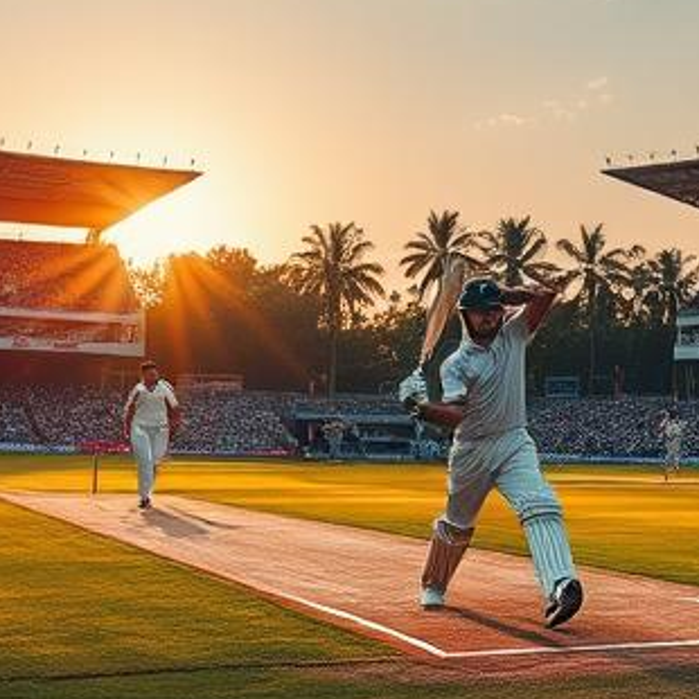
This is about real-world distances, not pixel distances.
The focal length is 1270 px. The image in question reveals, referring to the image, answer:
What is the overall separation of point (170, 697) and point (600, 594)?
15.7 ft

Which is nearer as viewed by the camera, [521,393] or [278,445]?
[521,393]

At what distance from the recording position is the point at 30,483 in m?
30.3

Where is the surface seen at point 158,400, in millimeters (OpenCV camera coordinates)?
(-2918, 765, 20149)

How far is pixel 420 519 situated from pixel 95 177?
61.5 metres

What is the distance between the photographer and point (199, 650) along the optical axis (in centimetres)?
778

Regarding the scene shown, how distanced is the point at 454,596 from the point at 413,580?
110 centimetres

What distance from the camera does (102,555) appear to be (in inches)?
524

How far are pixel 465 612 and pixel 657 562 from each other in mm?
4356

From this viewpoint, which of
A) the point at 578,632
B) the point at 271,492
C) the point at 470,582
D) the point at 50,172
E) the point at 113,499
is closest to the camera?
the point at 578,632

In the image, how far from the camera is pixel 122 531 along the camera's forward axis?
53.0 feet

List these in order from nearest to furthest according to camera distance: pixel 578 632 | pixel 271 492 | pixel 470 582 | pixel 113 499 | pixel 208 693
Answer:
pixel 208 693
pixel 578 632
pixel 470 582
pixel 113 499
pixel 271 492

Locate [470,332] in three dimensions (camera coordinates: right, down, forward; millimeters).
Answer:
(816, -115, 8569)

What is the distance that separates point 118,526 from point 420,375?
9.27 meters

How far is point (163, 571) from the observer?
11885 millimetres

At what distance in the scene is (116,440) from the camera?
73.5 meters

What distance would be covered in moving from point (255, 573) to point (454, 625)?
3400 millimetres

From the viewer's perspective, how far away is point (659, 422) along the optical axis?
74742mm

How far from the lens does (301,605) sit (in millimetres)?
9508

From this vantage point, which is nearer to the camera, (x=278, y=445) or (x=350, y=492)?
(x=350, y=492)

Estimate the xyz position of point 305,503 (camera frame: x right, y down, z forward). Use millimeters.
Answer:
(-782, 2827, 23915)

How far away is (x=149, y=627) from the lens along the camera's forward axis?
8.65 meters

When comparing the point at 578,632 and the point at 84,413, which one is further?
the point at 84,413
